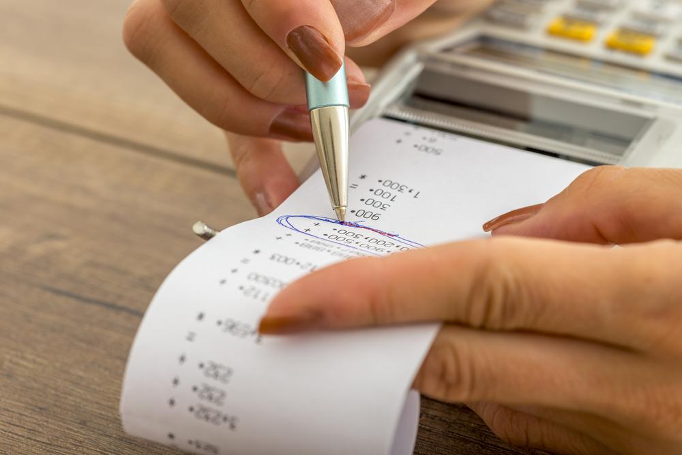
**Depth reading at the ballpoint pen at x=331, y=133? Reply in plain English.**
It's roughly 25.9 cm from the lens.

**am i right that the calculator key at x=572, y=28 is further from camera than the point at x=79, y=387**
Yes

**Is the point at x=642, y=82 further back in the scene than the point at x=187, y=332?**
Yes

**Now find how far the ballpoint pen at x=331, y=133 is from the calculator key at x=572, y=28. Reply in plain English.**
roughly 11.4 cm

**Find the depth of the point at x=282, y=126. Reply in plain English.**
Maybe 29.4 cm.

